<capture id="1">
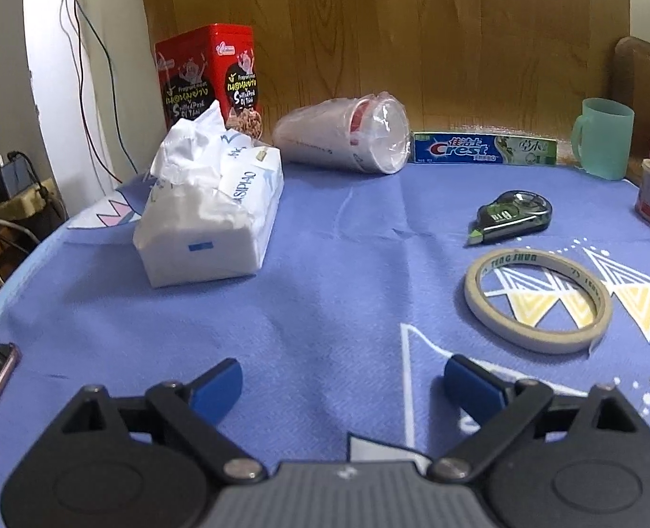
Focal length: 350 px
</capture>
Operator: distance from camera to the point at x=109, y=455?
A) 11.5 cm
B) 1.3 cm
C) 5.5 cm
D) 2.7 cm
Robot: C
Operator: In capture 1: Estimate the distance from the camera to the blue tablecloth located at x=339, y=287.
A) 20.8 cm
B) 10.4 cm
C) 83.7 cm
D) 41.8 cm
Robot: A
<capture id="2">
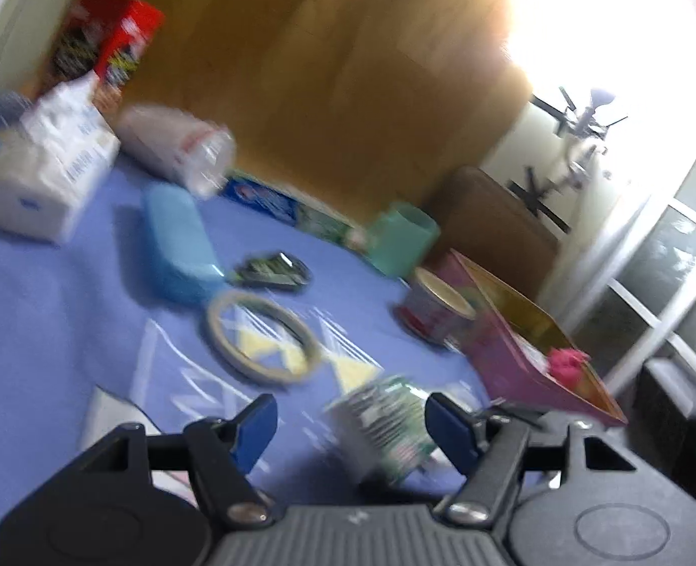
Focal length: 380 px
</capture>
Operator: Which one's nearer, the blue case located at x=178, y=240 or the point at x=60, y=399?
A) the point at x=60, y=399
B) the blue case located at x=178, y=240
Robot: A
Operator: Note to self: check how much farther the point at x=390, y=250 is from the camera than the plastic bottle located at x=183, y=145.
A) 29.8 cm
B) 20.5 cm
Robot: B
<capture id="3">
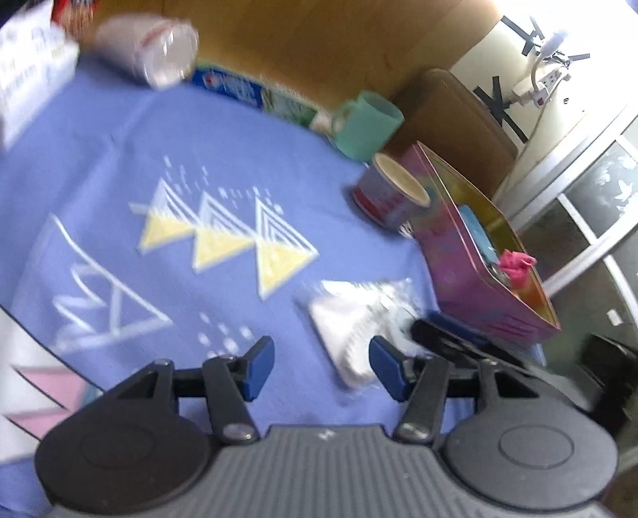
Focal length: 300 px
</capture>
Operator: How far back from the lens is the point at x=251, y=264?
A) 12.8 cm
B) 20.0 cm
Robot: B
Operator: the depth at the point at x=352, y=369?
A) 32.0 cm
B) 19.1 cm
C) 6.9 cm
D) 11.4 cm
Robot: B
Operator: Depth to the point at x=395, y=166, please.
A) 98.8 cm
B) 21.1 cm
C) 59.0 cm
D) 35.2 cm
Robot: D
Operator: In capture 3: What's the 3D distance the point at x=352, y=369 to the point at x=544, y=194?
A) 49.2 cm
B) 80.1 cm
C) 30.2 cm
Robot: B
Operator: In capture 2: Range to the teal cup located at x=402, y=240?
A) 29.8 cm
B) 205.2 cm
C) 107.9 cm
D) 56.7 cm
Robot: D
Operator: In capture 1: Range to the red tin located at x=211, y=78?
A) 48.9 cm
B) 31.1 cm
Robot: B
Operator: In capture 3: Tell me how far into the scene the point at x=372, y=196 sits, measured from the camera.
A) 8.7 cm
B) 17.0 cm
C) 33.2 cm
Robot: C
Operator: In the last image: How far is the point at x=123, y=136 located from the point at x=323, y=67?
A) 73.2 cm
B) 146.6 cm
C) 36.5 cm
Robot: C
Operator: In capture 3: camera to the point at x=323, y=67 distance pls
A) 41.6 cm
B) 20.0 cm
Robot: A
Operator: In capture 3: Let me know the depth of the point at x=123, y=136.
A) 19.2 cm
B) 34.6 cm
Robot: A
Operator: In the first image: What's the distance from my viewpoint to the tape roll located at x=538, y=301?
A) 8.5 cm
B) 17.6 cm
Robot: B
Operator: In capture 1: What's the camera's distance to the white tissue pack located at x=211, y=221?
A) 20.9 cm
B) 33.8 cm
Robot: A
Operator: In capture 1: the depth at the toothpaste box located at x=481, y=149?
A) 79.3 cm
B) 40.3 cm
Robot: B
